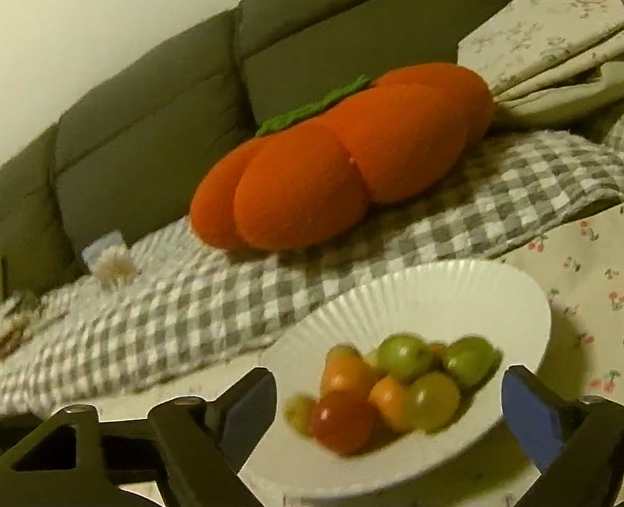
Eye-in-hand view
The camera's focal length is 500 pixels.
When the spot at [321, 216] and the spot at [542, 231] are compared by camera distance, the farther is the spot at [321, 216].
Of the pair the spot at [296, 79] and the spot at [44, 173], the one farther out is the spot at [44, 173].
The z-distance from the camera to the spot at [485, 319] is 308 millimeters.
The depth of the spot at [235, 41] is 1021 millimeters.
Looking through the camera, the spot at [361, 366] is about 303 millimeters away.
Measured point to point, the spot at [44, 173] and the spot at [321, 216] are 1069 millimeters apart.
